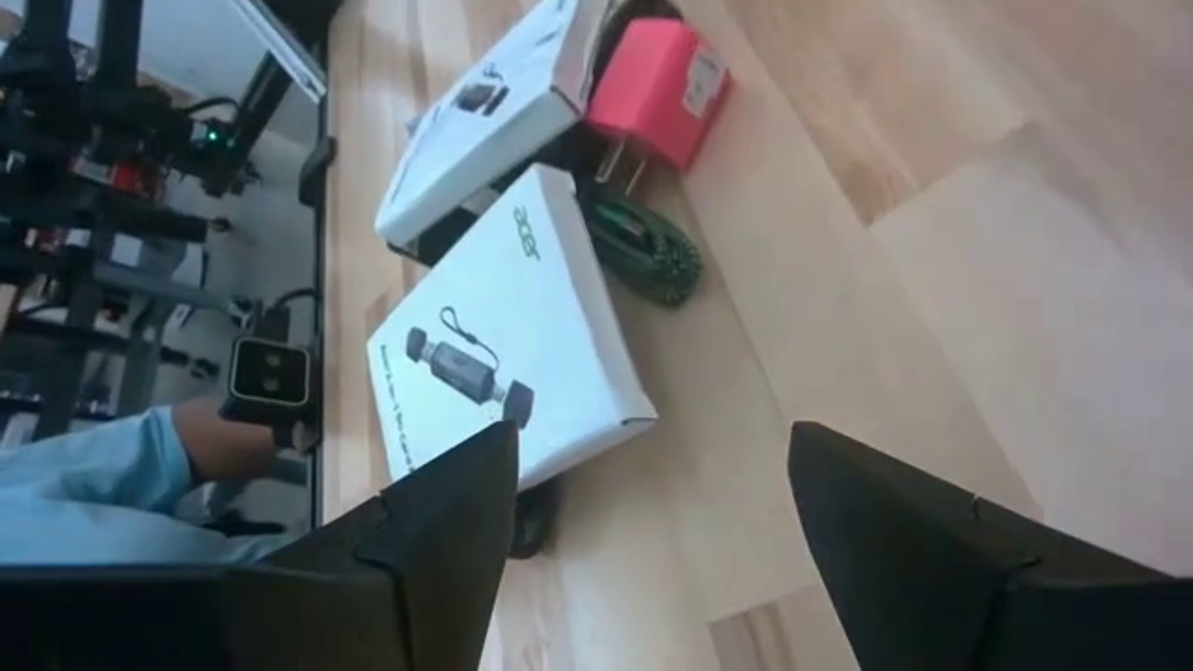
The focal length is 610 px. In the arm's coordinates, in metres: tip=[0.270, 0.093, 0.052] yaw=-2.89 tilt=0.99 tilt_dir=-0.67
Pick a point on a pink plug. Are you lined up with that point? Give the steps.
Pink plug: pixel (657, 90)
Going straight down, the gripper lands at: (824, 486)
Offset right in the image ≈ -0.024 m
Offset up in the image ≈ 0.125 m
Image right, in the arm's axes = (cos(yaw), sin(yaw)) = (cos(-2.89), sin(-2.89)) = (-0.969, -0.249)
Image up, in the arm's axes = (-sin(yaw), cos(yaw)) = (0.249, -0.969)
Move = offset right × image right + offset up × image up = -0.024 × (-0.969, -0.249) + 0.125 × (0.249, -0.969) = (0.054, -0.115) m
New position = tip + move = (0.270, 0.093) + (0.054, -0.115) = (0.324, -0.022) m
Distance to move = √(0.054² + (-0.115)²) = 0.127 m
Lined up (within 0.02 m)? 0.127 ≥ 0.02, so no
